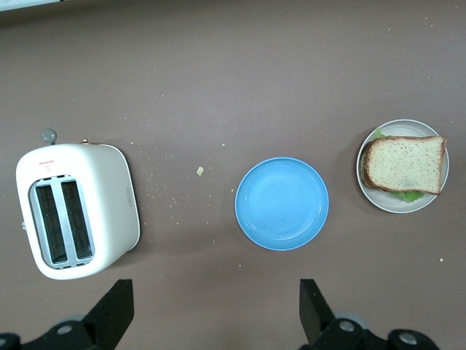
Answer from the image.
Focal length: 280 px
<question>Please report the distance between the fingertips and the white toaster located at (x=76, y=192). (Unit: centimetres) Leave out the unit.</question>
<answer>40.0</answer>
